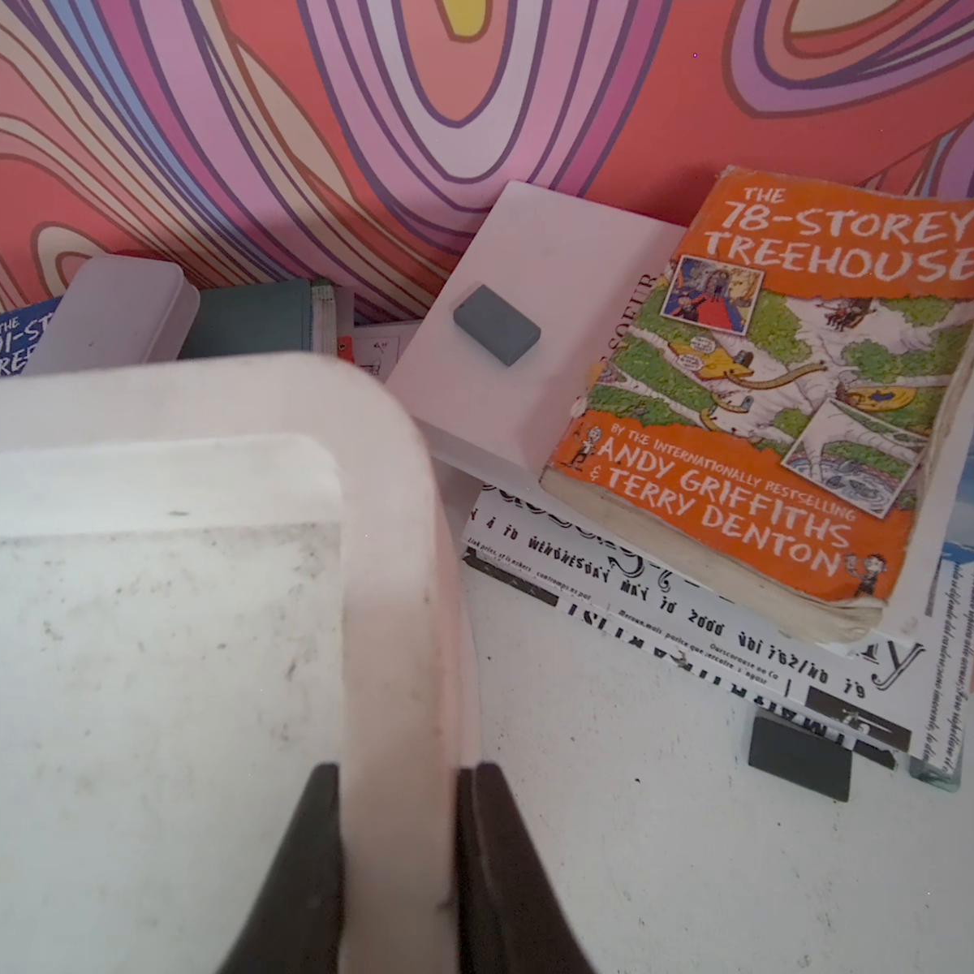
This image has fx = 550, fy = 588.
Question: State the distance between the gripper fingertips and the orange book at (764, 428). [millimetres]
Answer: ~215 mm

